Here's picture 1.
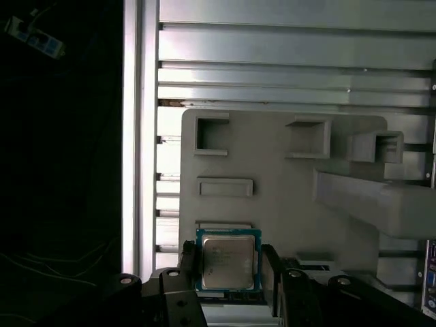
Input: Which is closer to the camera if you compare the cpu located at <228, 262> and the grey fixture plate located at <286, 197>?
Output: the cpu
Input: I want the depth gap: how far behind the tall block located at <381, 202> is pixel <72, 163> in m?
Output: 0.971 m
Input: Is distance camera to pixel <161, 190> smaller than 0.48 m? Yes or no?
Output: yes
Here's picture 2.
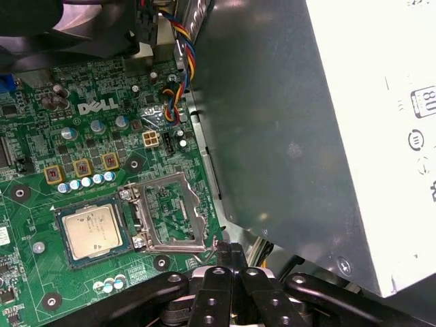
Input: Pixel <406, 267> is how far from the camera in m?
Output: 0.080 m
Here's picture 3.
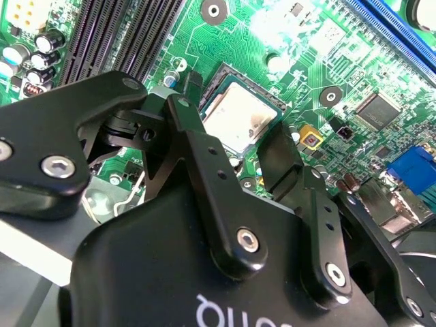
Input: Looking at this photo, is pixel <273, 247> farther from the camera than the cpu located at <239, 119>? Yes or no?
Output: no
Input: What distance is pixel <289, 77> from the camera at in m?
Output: 0.139 m
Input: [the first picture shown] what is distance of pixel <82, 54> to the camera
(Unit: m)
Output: 1.102 m
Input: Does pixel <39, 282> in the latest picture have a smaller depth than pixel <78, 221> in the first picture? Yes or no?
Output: yes
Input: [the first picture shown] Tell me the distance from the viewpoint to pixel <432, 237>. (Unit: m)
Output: 0.150 m
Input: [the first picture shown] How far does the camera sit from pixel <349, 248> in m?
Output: 0.292 m
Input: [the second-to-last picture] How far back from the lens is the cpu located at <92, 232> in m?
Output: 0.183 m
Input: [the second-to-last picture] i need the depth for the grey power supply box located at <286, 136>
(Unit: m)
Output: 0.104 m
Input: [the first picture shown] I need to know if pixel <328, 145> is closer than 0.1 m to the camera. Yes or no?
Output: no
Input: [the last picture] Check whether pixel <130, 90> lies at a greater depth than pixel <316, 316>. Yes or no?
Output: yes
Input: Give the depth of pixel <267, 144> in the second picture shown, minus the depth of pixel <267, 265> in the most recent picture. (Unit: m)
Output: 0.047 m
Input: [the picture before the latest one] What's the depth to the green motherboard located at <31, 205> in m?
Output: 0.179 m
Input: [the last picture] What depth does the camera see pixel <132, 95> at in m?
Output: 0.100 m
